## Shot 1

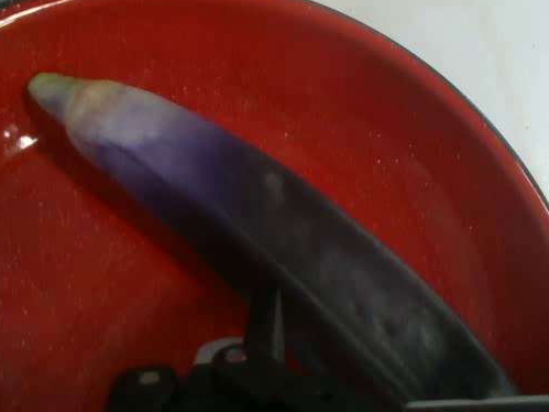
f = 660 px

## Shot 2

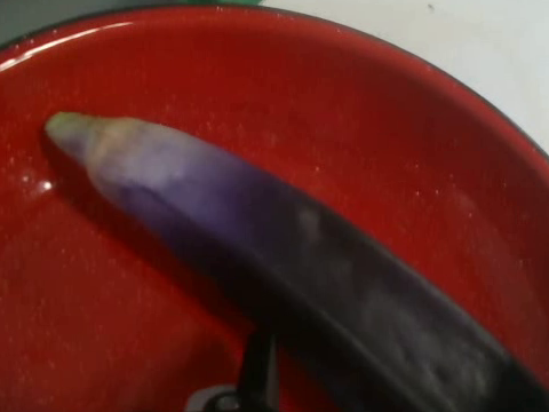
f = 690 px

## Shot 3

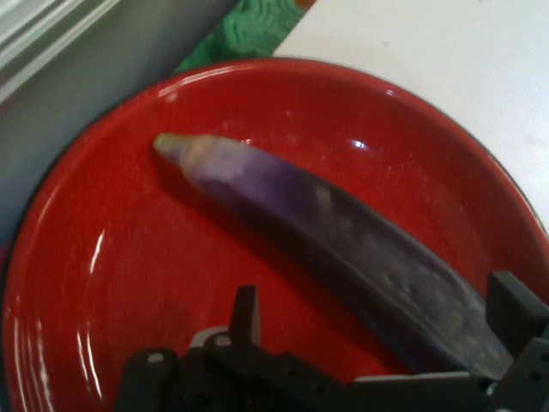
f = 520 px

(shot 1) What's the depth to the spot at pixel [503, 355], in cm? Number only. 23.6
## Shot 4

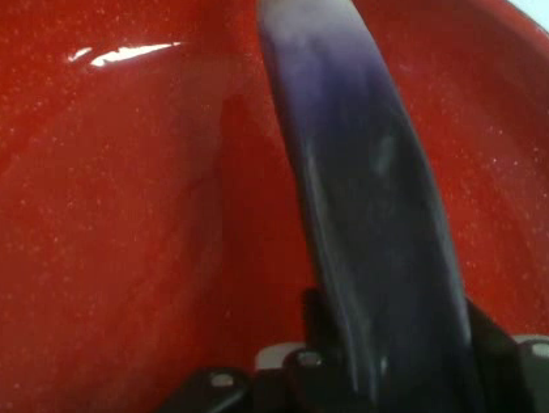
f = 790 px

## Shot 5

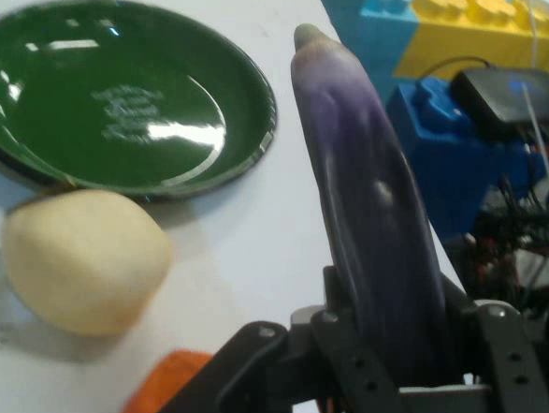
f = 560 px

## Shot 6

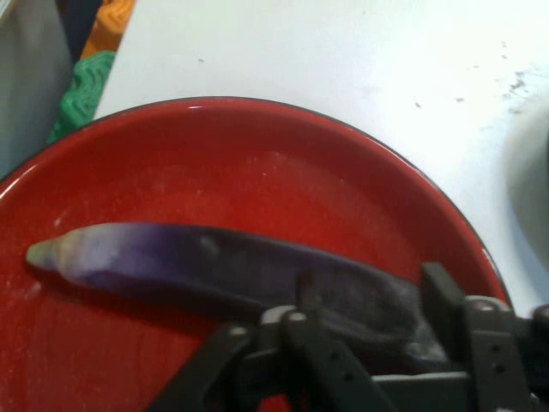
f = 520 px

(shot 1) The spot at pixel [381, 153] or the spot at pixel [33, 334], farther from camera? spot at pixel [381, 153]
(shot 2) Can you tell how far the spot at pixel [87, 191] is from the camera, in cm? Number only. 22.3
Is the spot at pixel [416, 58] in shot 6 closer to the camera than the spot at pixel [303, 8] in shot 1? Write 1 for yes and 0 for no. 0
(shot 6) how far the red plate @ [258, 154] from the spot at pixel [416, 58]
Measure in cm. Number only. 14.9
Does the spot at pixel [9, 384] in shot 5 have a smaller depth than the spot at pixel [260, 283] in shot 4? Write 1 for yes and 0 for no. 0
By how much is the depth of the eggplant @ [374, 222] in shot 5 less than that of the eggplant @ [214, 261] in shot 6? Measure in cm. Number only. 7.0
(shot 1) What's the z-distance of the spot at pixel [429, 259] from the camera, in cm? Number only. 25.0
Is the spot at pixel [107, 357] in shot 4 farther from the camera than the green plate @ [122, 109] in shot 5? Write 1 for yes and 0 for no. 0
